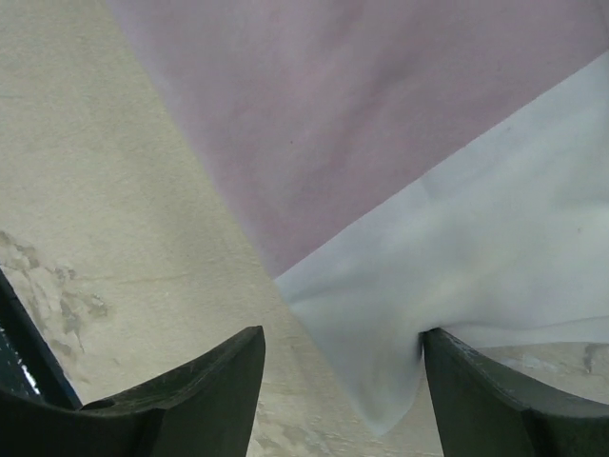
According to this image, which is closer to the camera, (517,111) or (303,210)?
(517,111)

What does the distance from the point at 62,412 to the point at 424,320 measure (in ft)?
0.414

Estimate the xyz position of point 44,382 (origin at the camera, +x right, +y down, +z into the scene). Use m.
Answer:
(-0.150, 0.089, 0.253)

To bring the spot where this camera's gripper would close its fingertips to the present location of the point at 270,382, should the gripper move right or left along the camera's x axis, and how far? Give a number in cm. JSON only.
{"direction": "left", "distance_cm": 2.9}

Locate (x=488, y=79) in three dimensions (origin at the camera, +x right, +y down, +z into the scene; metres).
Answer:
(0.057, -0.046, 0.123)

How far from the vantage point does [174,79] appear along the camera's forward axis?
16.5 cm

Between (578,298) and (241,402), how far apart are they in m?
0.112

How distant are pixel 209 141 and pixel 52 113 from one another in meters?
0.081

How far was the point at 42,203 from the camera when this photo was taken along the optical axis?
21.3cm

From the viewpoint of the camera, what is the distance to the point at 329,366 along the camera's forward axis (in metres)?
0.175

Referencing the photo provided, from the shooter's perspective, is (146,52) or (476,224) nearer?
(476,224)

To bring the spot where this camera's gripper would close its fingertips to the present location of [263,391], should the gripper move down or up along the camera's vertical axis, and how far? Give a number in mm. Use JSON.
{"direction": "down", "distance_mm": 38}

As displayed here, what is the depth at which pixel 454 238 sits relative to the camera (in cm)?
13.8

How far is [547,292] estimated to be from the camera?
0.131 m

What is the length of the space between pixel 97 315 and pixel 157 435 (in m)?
0.179

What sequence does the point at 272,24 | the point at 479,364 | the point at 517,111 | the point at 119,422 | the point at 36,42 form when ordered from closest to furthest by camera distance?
1. the point at 119,422
2. the point at 479,364
3. the point at 517,111
4. the point at 272,24
5. the point at 36,42

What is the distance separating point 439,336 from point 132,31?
0.522ft

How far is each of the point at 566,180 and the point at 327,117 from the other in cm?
8.1

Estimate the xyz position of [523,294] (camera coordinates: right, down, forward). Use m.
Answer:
(0.075, 0.023, 0.134)

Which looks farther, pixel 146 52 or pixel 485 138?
pixel 146 52

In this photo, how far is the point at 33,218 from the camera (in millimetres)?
218

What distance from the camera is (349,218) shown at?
0.496ft

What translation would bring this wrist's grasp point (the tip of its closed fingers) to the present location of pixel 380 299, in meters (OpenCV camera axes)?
(0.015, -0.011, 0.009)

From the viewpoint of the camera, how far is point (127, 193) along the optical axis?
0.191 m

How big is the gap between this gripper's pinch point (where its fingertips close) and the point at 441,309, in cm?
3.7

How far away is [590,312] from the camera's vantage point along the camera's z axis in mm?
128

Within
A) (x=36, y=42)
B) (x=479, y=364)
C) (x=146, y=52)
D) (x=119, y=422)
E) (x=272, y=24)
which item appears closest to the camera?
(x=119, y=422)
